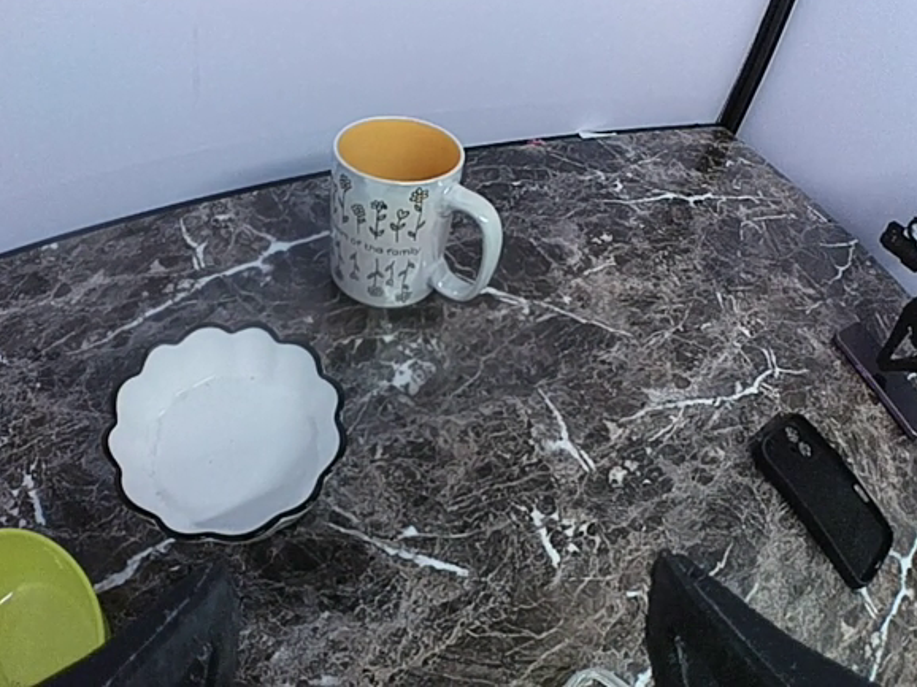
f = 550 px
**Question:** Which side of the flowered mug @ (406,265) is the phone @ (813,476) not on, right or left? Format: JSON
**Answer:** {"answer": "left"}

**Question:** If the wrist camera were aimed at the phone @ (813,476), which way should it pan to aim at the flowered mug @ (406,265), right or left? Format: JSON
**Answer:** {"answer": "left"}

